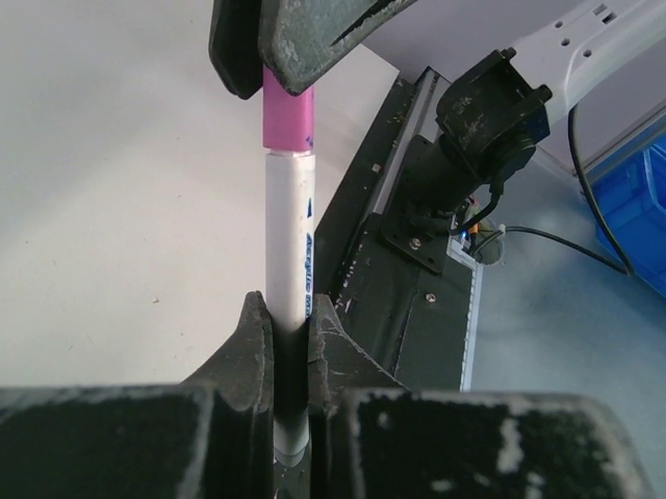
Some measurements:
[request] What's the camera depth reading for the surface at x=274, y=116?
[reply] Approximately 10.4 cm.
[request] Which is farther from the spot the photo was taken from, the surface at x=489, y=164 or the surface at x=133, y=277?
[reply] The surface at x=489, y=164.
[request] For this image, is the surface at x=560, y=127 less than 29 cm away from the camera? (yes/no)
[reply] No.
[request] Depth of the surface at x=227, y=168 from the viewer?
[reply] Approximately 37.4 cm.
[request] From the surface at x=133, y=277, how far is the surface at x=227, y=168?
[reply] Approximately 13.4 cm.
